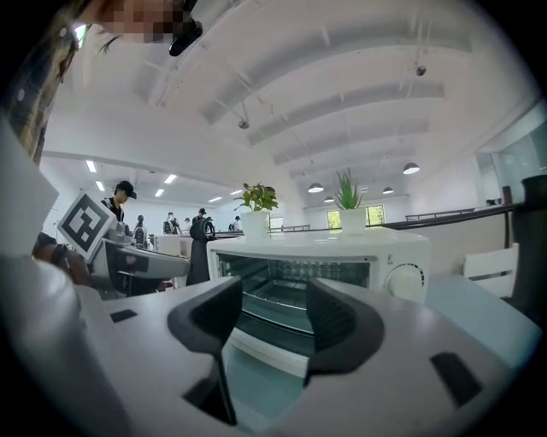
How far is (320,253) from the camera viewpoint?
165 mm

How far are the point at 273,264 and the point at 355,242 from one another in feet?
1.257

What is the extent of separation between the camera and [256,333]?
0.814ft

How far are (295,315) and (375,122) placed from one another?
4.343m

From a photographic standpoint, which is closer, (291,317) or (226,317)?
(226,317)

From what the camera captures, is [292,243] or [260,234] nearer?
[292,243]

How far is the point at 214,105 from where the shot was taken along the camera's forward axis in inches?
82.25

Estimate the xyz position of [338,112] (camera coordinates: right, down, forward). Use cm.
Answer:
(153.4, -250.9, 242.4)

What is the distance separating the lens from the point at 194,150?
236.3 centimetres

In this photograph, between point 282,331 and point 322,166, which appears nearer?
point 282,331

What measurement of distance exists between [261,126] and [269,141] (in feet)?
2.009

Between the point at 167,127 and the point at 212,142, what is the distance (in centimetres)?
108.7

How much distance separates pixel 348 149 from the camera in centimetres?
351.3

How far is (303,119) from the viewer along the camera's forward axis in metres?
2.718

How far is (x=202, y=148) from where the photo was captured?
2.527m

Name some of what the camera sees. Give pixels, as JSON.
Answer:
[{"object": "wire rack", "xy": [290, 295]}, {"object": "control knobs", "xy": [405, 278]}]

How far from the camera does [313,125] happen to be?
9.557 feet

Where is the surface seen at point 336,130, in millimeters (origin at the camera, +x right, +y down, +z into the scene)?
(1702, -2366, 2964)
